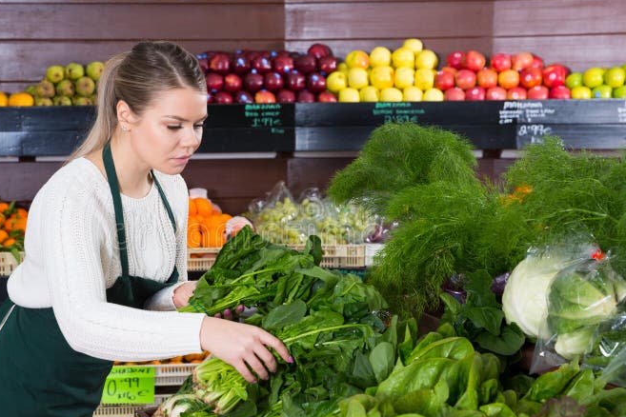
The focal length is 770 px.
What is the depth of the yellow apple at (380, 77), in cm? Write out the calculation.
Endpoints: (369, 77), (393, 77)
Physical size ≈ 13.1 cm
Apparent size = 393 - 369 = 24 px
Distance = focal length × physical size / apparent size = 770 × 13.1 / 24 = 420.3 cm
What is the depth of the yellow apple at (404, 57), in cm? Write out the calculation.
Endpoints: (391, 57), (415, 57)
Physical size ≈ 12.9 cm
Apparent size = 415 - 391 = 24 px
Distance = focal length × physical size / apparent size = 770 × 12.9 / 24 = 413.9 cm
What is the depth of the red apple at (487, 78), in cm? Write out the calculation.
Endpoints: (476, 77), (498, 77)
Physical size ≈ 11.5 cm
Apparent size = 498 - 476 = 22 px
Distance = focal length × physical size / apparent size = 770 × 11.5 / 22 = 402.5 cm
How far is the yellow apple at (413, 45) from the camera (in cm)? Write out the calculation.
Endpoints: (401, 47), (423, 46)
Physical size ≈ 12.3 cm
Apparent size = √((423 - 401)² + (47 - 46)²) = 22 px
Distance = focal length × physical size / apparent size = 770 × 12.3 / 22 = 430.5 cm
